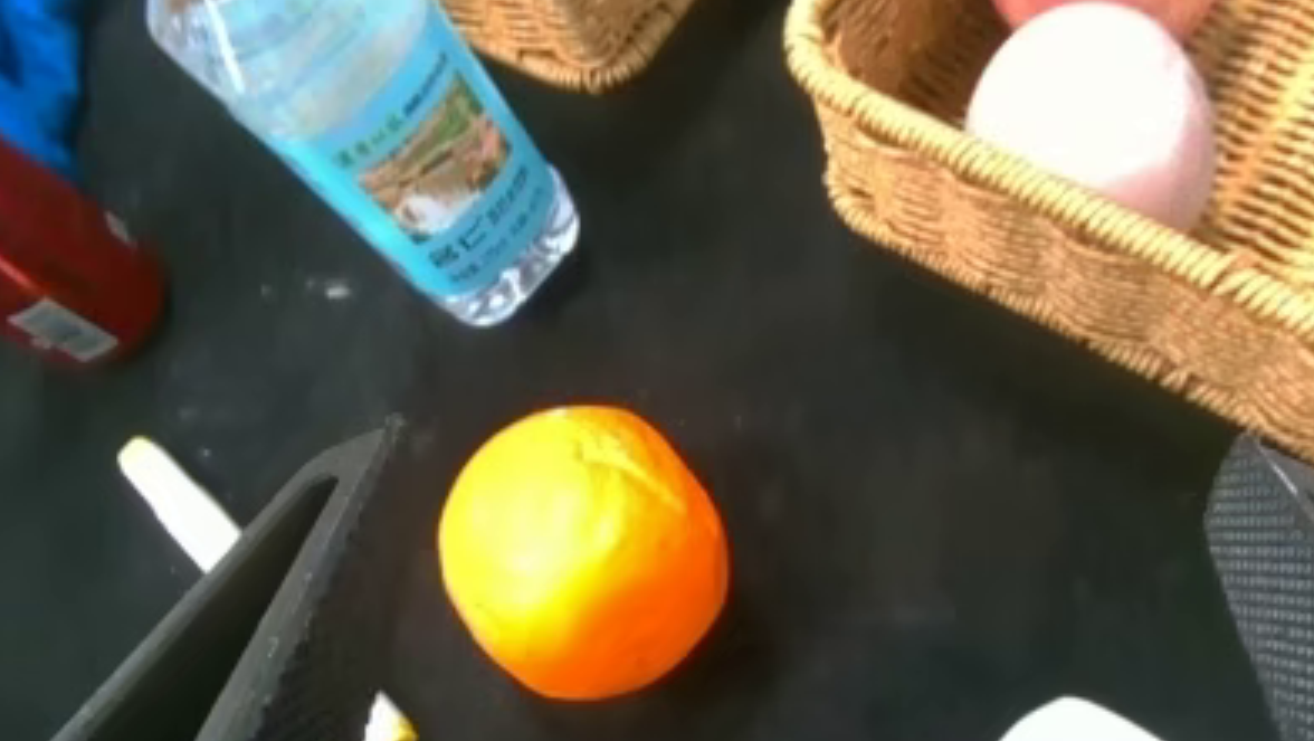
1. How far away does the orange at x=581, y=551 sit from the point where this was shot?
About 25.6 cm from the camera.
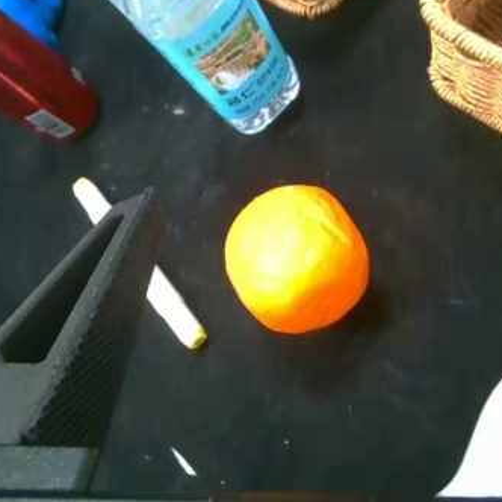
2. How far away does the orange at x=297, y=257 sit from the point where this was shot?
About 22.6 cm from the camera.
